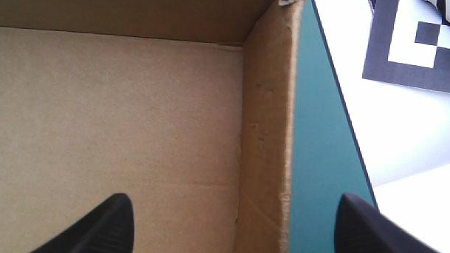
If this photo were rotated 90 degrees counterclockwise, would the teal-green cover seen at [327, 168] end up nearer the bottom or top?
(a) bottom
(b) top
b
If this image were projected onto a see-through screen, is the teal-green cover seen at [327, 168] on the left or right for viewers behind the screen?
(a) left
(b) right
a
